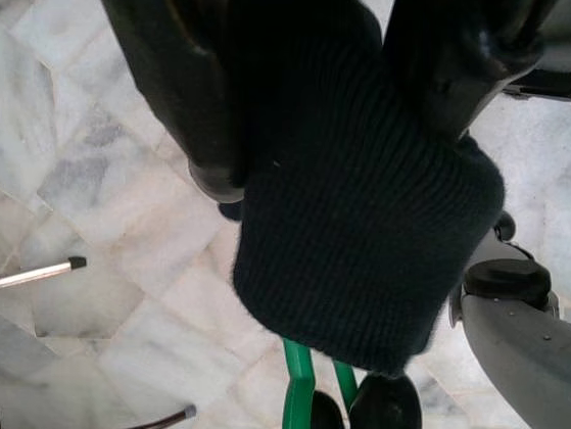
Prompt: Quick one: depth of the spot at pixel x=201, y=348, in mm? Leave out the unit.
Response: 889

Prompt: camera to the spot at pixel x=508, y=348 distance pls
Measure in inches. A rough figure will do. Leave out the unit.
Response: 12

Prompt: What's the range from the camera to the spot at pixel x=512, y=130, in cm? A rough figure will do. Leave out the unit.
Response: 68

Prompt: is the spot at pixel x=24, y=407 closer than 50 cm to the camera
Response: No.

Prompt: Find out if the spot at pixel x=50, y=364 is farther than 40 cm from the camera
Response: Yes.

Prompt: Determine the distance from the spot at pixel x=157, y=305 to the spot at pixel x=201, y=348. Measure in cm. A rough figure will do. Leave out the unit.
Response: 14

